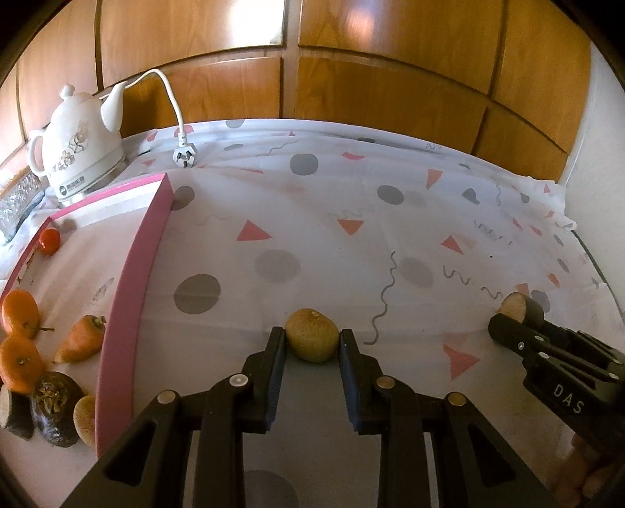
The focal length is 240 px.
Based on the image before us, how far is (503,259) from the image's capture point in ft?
0.635

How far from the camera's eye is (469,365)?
0.384ft

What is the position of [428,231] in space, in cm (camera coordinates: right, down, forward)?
(11.2, -3.9, 20.7)

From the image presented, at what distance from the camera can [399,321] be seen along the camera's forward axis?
0.450 feet

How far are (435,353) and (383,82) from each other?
1.317 ft

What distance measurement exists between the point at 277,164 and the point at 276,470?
260mm

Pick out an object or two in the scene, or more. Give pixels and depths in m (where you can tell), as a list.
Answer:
- brown kiwi (312, 338): 0.109 m
- small tomato (48, 240)
- pink-rimmed tray (132, 269): 0.111 m
- glass box (15, 195)
- white kettle (79, 152)
- carrot (79, 344)

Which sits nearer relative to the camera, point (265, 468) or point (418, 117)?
point (265, 468)

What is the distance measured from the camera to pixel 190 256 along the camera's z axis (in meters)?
0.154

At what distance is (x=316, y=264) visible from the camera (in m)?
0.161

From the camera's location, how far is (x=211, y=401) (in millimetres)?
65

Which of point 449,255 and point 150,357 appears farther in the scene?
point 449,255

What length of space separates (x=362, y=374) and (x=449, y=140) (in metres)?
0.471

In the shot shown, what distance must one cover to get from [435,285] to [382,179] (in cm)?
14.8

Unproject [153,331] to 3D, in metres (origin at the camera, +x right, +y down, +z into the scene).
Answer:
(-0.089, 0.034, 0.113)

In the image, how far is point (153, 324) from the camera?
116 mm

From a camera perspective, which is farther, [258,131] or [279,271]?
[258,131]

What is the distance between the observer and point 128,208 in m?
0.184
